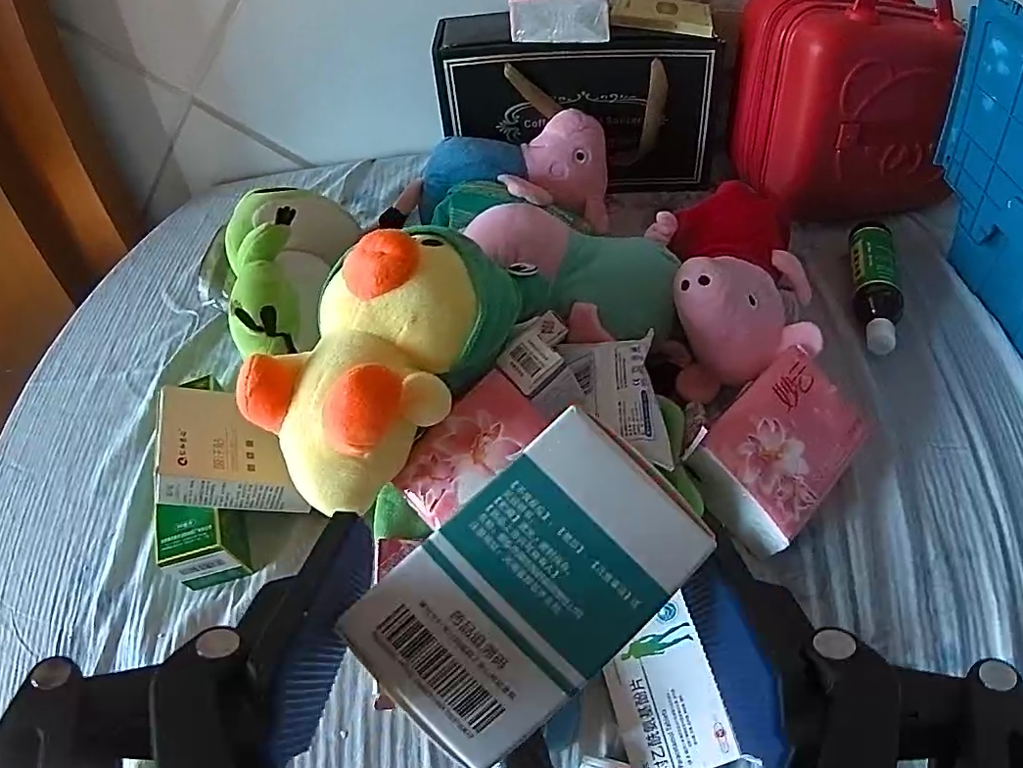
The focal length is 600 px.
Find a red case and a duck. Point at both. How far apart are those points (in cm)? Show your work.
Red case: pixel (844, 81), depth ~ 42.9 cm
Duck: pixel (420, 312), depth ~ 31.4 cm
Gap in the image plane ~ 40.4 cm
Depth gap = 42.9 - 31.4 = 11.5 cm
Total distance = sqrt(gap in the image plane**2 + depth gap**2) = sqrt(40.4**2 + 11.5**2) = 42.0 cm
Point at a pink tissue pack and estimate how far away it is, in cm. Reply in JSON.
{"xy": [778, 449], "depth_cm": 35.2}
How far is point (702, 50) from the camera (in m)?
0.496
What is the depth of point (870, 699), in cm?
6.1
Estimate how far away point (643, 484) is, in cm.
9.9
